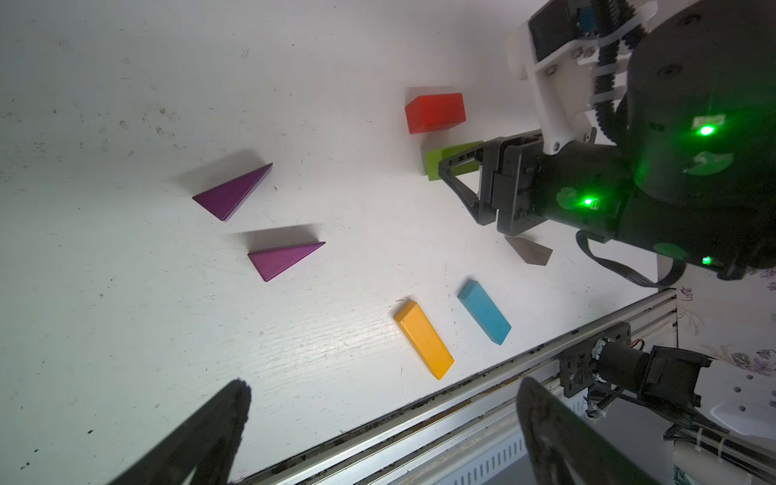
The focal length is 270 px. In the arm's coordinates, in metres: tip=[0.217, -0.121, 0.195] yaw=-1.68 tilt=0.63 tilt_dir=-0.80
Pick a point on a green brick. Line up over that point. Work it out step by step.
Green brick: pixel (432, 157)
Spot straight below the gripper: (303, 295)
Gap right in the picture: about 0.135 m
Gap up in the picture: about 0.134 m
Picture right, in the arm's axes = (cos(yaw), sin(yaw)) = (cos(-1.68), sin(-1.68)) = (-0.109, -0.994)
Picture up, in the arm's axes = (-sin(yaw), cos(yaw)) = (0.994, -0.109)
Move = gap right * picture right + gap up * picture up = 0.135 * (-0.109, -0.994) + 0.134 * (0.994, -0.109) = (0.118, -0.149) m
Target = tip + move = (0.217, -0.121) + (0.118, -0.149) = (0.335, -0.270) m
Length of the move = sqrt(0.118^2 + (-0.149)^2) = 0.190 m
Lined up to begin with (within 0.02 m)? 0.190 >= 0.02, so no
